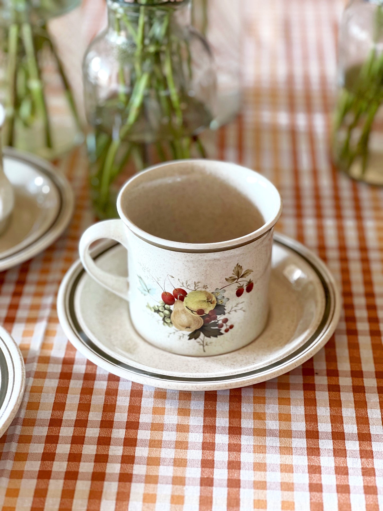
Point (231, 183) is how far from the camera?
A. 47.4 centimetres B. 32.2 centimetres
A. 47.4 centimetres
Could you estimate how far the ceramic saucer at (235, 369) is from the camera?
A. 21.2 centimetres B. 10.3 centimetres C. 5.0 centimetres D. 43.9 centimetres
D. 43.9 centimetres
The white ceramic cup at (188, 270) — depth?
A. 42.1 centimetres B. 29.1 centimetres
A. 42.1 centimetres
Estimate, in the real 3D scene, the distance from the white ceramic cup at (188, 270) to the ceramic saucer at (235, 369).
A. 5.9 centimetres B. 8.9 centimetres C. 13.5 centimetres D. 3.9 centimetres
A. 5.9 centimetres
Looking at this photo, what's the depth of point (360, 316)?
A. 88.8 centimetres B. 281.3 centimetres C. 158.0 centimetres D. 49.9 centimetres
D. 49.9 centimetres
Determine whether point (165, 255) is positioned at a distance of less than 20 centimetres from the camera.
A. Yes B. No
B. No
